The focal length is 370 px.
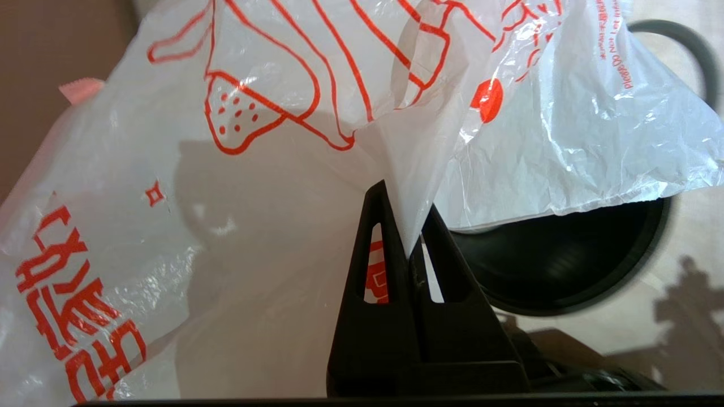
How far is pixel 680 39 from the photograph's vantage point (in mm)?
601

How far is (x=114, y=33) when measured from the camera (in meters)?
0.527
